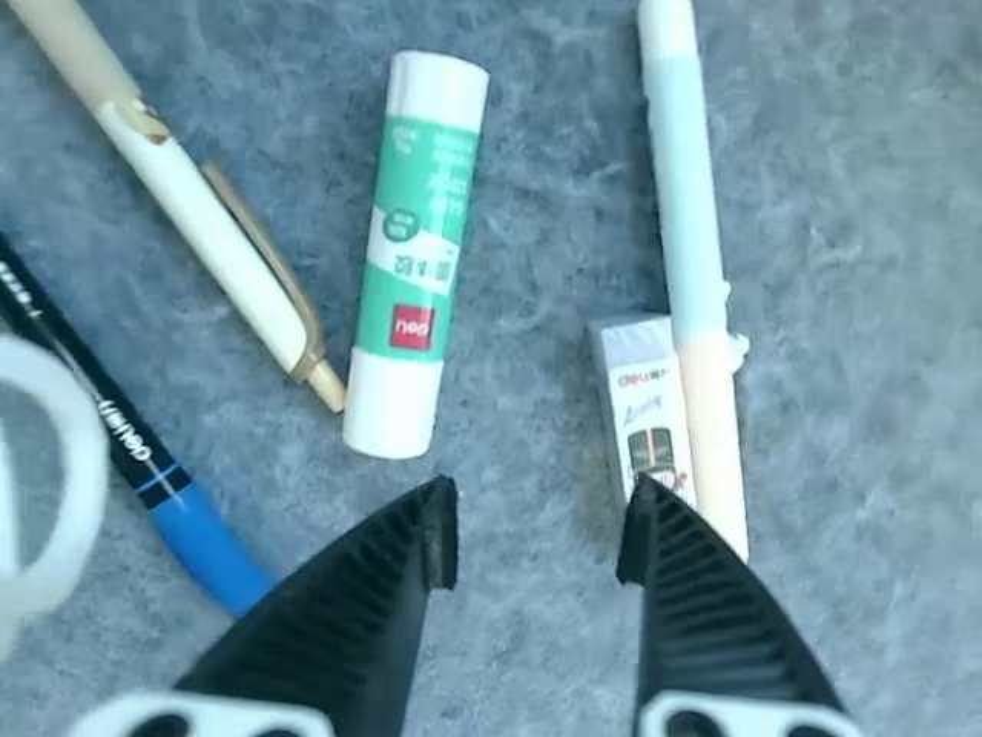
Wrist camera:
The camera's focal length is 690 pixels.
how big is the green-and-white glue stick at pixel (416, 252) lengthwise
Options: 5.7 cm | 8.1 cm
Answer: 8.1 cm
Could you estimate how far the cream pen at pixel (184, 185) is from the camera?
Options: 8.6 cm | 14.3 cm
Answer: 14.3 cm
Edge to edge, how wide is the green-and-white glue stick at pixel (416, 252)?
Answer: 1.9 cm.
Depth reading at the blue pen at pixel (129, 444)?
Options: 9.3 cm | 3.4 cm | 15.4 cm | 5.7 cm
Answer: 15.4 cm
